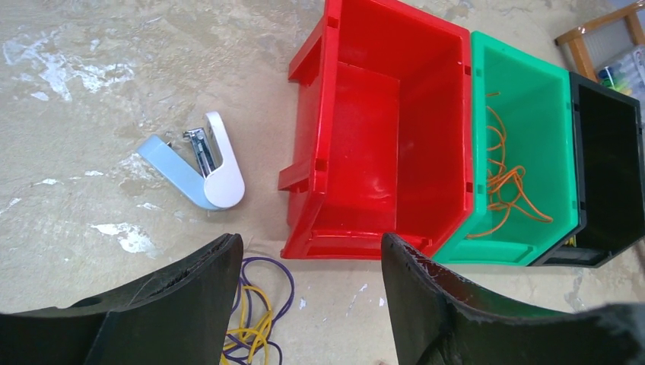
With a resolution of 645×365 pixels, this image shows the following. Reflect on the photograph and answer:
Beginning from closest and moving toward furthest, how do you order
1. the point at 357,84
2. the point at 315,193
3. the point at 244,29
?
the point at 315,193, the point at 244,29, the point at 357,84

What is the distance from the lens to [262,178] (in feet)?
0.81

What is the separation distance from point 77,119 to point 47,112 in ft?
0.05

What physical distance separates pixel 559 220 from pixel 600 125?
0.523 feet

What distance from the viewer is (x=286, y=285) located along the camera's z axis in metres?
0.25

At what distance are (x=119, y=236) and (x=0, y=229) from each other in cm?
5.8

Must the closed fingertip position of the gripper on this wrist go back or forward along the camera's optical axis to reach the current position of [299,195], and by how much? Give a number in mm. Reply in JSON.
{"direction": "forward", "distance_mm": 80}

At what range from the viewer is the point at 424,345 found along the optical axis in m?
0.09

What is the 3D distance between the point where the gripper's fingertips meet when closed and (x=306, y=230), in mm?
54

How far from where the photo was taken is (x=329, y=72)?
0.19 metres

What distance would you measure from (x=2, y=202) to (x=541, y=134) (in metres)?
0.41

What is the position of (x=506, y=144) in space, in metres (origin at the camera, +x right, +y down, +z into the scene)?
(0.185, -0.043, 0.335)

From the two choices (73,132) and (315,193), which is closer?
(315,193)

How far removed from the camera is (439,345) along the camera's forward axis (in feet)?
0.24

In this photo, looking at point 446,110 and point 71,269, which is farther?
point 446,110

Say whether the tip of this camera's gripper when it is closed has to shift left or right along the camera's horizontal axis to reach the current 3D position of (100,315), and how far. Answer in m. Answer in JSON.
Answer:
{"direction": "left", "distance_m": 0.031}

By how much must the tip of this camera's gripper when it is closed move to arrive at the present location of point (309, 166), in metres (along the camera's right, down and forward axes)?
(-0.002, -0.036, 0.037)

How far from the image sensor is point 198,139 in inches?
8.39

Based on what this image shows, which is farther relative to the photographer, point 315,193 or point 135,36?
point 135,36

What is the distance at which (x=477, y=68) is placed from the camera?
24.5 cm

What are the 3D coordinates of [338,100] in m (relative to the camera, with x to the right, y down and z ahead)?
(0.009, -0.073, 0.282)

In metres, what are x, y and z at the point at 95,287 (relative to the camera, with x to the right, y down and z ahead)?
(-0.142, 0.062, 0.198)

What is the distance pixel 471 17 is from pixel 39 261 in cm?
44.7

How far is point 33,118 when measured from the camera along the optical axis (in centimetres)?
19.5

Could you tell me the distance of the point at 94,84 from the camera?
0.690 feet

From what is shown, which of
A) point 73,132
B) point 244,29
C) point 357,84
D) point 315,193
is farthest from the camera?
point 357,84

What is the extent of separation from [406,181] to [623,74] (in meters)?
0.38
